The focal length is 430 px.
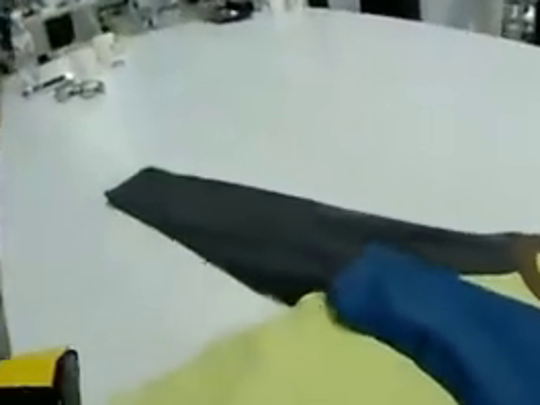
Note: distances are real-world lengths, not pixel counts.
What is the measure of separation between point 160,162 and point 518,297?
1.536ft

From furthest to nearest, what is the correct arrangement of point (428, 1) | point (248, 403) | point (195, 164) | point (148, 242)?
point (428, 1)
point (195, 164)
point (148, 242)
point (248, 403)

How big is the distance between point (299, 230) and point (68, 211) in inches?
11.61

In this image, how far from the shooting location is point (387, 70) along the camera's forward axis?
2.658ft

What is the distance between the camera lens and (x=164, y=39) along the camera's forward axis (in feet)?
4.448

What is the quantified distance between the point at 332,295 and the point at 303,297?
2.6 cm

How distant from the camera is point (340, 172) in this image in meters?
0.502

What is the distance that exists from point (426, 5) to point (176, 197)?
2612 millimetres

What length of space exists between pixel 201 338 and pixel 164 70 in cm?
82.3

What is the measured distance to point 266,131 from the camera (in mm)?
621

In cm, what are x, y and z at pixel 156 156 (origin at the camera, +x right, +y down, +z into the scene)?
(-16.2, -6.3, 60.0)

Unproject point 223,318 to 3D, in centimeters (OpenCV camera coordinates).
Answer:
(-3.8, 9.3, 34.0)

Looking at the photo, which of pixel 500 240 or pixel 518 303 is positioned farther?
pixel 500 240

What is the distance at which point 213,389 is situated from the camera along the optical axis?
0.278m

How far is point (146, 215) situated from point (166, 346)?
0.632 feet

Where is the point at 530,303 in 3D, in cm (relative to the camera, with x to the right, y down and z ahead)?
(20.0, 8.4, 28.9)

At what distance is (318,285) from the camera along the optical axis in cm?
35.3

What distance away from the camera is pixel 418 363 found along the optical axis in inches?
10.65

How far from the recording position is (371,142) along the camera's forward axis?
0.559 metres

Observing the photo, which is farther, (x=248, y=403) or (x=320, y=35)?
(x=320, y=35)

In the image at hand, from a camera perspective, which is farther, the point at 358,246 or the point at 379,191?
the point at 379,191

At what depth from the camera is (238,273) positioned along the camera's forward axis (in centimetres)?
37.9

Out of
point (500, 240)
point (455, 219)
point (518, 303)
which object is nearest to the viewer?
point (518, 303)
